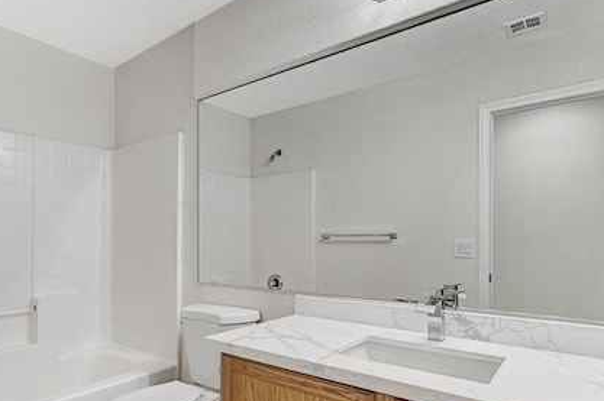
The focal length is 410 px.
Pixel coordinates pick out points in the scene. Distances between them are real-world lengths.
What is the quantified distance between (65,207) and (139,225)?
0.51 m

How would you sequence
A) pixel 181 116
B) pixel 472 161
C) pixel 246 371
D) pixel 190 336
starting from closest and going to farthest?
pixel 246 371
pixel 472 161
pixel 190 336
pixel 181 116

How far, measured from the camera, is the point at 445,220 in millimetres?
1589

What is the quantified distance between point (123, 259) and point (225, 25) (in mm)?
1662

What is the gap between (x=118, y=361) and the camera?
2494 millimetres

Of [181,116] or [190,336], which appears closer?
[190,336]

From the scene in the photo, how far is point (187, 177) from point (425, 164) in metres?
1.44

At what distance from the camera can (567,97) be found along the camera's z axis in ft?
4.62

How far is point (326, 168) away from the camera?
6.33 feet

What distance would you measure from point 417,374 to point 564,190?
0.80m

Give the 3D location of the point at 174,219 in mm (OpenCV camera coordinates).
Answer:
(-793, 121, 2451)

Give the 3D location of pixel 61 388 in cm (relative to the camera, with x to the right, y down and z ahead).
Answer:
(-152, 119, 234)

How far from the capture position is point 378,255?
173 centimetres

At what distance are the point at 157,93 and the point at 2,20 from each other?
36.2 inches

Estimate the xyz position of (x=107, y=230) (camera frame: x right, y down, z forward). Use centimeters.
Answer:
(-142, 23, 285)

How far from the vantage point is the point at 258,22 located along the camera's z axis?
2.19m

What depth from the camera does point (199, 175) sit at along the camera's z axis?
2.41 meters

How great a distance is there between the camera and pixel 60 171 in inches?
103

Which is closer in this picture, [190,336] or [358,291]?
[358,291]

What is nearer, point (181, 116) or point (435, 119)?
point (435, 119)

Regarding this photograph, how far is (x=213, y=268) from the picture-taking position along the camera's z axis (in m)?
2.30

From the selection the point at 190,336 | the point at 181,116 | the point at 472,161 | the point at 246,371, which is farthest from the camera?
the point at 181,116

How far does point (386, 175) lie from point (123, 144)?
203cm
